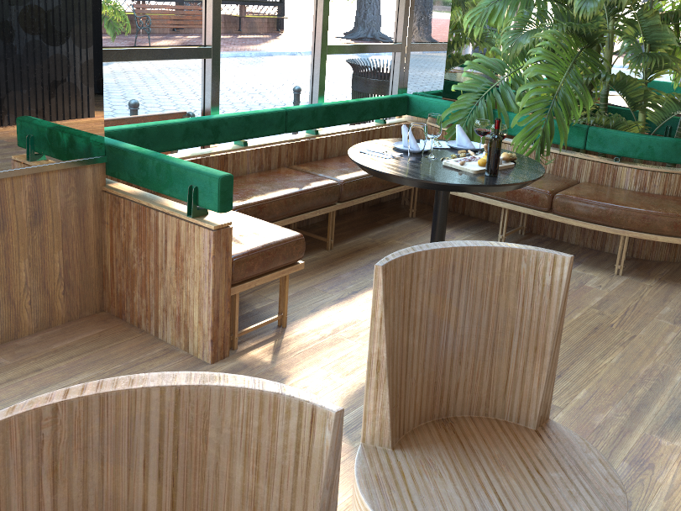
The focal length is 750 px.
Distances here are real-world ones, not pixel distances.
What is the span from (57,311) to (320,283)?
1372 mm

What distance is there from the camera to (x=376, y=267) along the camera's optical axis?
4.85 ft

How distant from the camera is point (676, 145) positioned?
468 centimetres

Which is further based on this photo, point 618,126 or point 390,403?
point 618,126

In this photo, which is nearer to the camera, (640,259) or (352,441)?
(352,441)

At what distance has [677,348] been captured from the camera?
12.2 ft

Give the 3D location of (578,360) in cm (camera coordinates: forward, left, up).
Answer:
(356, -114, -50)

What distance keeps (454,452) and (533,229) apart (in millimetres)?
3991

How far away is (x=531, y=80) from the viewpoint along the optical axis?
5.39 meters

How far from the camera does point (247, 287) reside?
11.2ft

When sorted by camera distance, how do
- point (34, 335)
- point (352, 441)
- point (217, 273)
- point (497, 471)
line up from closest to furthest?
point (497, 471), point (352, 441), point (217, 273), point (34, 335)

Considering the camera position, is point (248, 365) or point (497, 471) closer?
point (497, 471)

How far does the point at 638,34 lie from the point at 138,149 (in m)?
3.75

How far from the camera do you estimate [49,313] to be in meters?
3.58

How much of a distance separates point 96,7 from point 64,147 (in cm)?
63

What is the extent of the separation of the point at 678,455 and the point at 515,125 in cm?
293

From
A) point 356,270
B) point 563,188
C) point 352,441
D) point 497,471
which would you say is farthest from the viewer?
point 563,188

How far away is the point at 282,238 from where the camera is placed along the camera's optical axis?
355cm

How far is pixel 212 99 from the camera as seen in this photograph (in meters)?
4.45

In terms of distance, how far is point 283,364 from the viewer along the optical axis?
3.39m

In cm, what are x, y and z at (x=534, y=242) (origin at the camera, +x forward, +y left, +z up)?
(518, -137, 9)

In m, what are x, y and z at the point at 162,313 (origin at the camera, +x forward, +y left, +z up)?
(3.50, 0.81, -0.26)

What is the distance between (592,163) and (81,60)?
3305 mm
